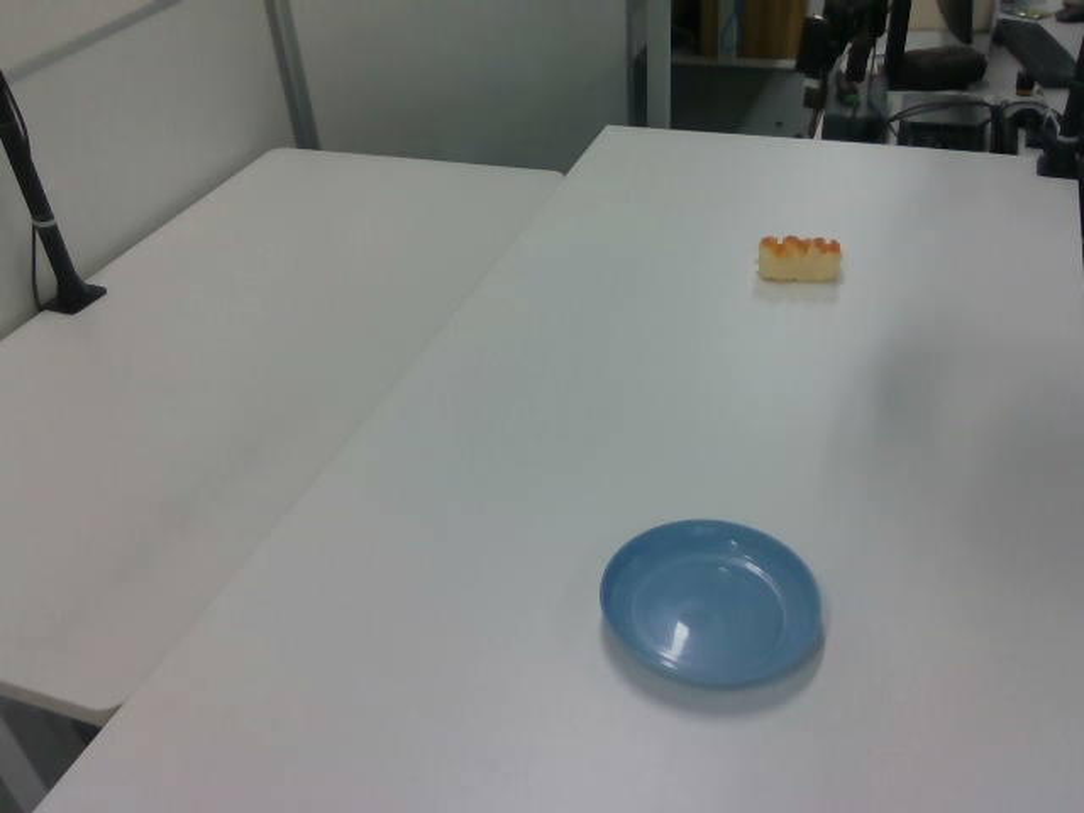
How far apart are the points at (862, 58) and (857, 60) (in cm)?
0.7
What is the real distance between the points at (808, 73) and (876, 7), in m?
0.135
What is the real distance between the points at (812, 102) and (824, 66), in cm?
4.1
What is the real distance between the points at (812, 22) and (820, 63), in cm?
4.2
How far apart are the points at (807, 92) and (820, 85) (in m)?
0.016
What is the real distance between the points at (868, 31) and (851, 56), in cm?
5.3
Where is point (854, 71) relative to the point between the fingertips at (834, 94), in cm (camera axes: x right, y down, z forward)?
2.8, -3.0, 1.7
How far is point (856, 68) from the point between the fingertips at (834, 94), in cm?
4.6
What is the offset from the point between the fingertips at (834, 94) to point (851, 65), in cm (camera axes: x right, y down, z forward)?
2.4, -3.8, 1.6
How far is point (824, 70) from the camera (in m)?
1.099
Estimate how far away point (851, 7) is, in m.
1.083
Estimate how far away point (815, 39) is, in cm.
107.2
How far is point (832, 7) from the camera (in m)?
1.074
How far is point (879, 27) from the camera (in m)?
1.156
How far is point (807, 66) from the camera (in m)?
1.091
